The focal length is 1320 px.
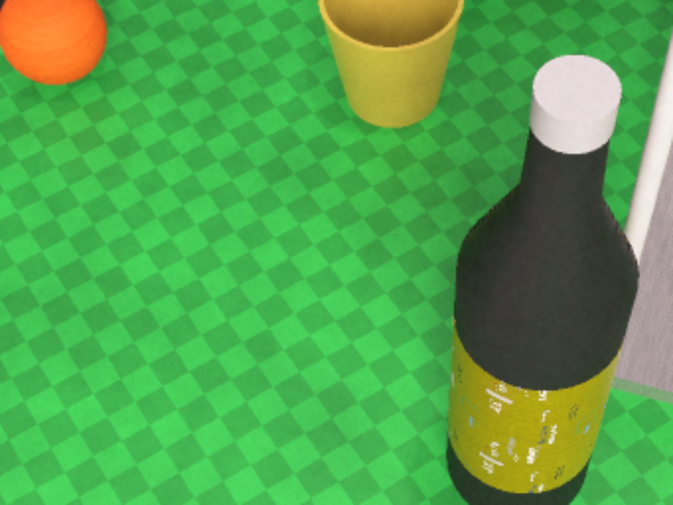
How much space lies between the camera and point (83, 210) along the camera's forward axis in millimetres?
809

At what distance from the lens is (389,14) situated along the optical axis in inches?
32.97

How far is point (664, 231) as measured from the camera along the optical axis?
0.77 m

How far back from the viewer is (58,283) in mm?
781

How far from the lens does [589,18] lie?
34.47 inches

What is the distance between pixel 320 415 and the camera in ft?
2.38

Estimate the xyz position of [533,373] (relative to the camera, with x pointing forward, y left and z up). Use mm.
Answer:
(547, -82, -50)

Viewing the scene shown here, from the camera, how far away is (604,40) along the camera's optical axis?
34.04 inches

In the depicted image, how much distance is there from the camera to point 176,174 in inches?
32.31

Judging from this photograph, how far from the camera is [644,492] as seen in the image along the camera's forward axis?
2.263 ft
